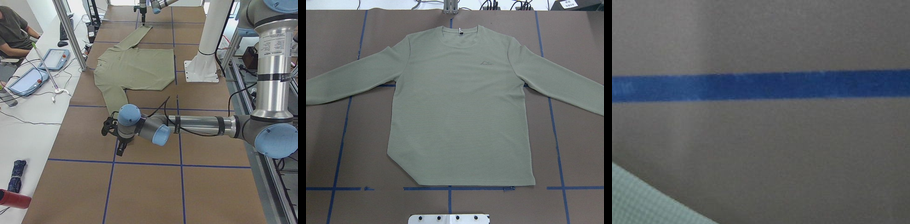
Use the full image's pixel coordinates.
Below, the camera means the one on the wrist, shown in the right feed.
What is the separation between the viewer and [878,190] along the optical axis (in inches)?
5.88

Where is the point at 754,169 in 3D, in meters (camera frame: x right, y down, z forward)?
(-0.002, 0.022, 0.152)

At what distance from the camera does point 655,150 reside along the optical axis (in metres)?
0.154

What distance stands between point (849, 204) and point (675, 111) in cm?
7.5

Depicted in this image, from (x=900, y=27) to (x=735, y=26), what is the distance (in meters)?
0.061

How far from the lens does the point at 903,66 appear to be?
143 mm

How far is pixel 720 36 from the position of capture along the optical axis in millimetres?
147

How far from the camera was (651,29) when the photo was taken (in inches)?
5.86

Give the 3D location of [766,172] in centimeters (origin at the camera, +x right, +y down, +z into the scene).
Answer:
(0.2, 2.3, 15.2)

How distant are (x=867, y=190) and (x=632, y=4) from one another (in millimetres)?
113

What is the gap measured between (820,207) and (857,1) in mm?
78

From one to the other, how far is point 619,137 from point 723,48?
0.176 ft

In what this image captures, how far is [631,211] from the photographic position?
0.152 meters

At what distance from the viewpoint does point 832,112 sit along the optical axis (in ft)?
0.482

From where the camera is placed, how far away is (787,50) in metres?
0.145

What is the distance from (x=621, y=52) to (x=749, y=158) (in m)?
0.064

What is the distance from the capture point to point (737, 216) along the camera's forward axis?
15.5 centimetres

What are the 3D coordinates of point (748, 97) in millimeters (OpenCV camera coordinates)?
(-5, -6, 149)
